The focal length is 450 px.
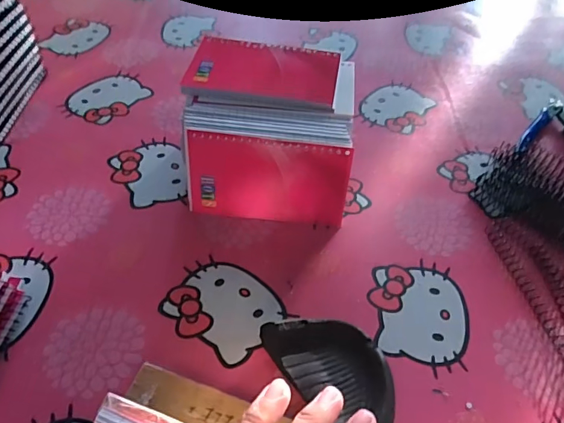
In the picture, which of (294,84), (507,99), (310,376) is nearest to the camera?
(310,376)

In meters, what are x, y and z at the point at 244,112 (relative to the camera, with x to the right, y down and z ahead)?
(-0.031, -0.080, 0.367)

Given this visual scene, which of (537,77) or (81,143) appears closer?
(81,143)

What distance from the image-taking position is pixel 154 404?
285 mm

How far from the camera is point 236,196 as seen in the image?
0.386 metres

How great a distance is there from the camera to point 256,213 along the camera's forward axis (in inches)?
15.47

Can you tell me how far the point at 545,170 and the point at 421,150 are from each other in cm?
11.4

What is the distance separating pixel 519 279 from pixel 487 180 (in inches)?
4.10

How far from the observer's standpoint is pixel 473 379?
12.33 inches

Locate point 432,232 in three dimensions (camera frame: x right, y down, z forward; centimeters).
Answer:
(13.2, 1.9, 39.2)

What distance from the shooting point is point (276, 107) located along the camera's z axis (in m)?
0.374

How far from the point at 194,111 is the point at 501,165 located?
0.948ft

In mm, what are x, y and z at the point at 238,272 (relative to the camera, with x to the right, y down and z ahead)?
(-35, 49, 362)

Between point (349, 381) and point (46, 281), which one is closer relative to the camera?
point (349, 381)

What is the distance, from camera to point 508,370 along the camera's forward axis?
1.043ft

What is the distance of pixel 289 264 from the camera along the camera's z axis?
1.208 ft

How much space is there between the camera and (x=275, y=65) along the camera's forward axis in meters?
0.403

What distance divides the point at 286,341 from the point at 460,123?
0.321 metres

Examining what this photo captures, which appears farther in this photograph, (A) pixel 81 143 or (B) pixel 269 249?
(A) pixel 81 143

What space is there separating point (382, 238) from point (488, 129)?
0.645 feet

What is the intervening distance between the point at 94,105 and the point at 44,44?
13.6 cm

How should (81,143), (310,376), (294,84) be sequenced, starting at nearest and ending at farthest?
(310,376) → (294,84) → (81,143)

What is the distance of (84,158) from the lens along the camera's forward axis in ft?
1.426
